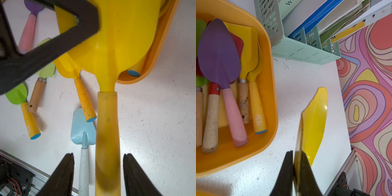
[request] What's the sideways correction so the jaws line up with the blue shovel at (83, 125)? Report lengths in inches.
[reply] 1.8 inches left.
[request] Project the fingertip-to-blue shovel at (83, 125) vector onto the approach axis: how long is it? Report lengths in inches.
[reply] 6.2 inches.
